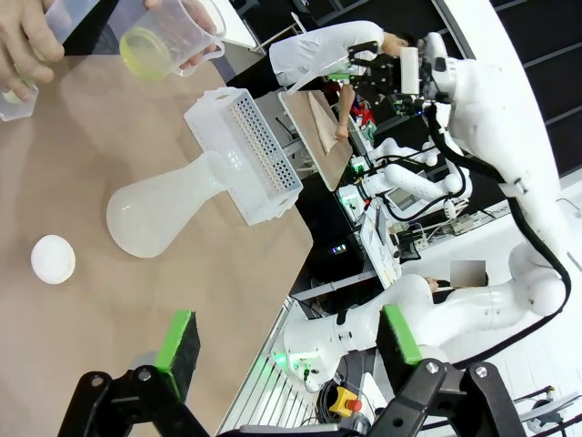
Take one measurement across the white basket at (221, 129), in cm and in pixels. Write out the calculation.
Actual size ≈ 29.5 cm
Edge pixels: (208, 91), (281, 215)
Size in the image = √((281 − 208)² + (215 − 91)²) = 144 px
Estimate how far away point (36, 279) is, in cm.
27.1
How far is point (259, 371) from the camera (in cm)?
72.8
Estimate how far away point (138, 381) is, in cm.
9.6
